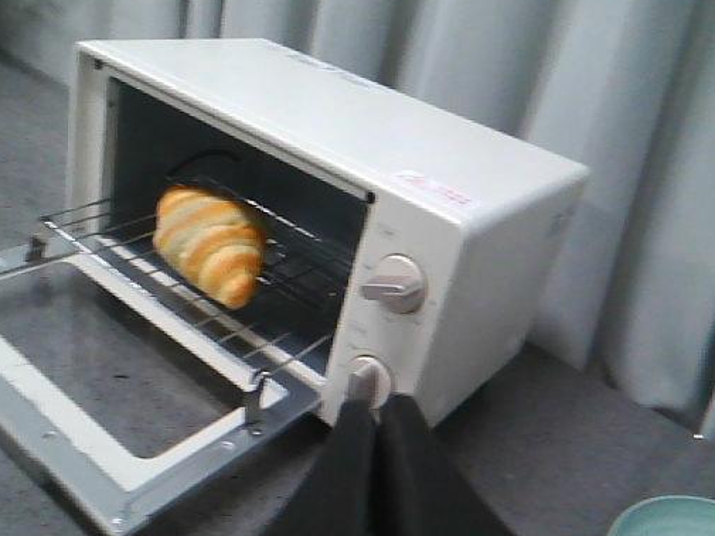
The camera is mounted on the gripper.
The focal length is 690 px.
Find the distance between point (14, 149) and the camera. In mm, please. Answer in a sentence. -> Point (14, 149) sits 840 mm from the camera.
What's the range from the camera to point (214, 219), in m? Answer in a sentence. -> In this image, the depth of point (214, 219) is roughly 0.51 m.
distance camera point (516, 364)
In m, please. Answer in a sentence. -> Looking through the camera, point (516, 364) is about 0.65 m away.
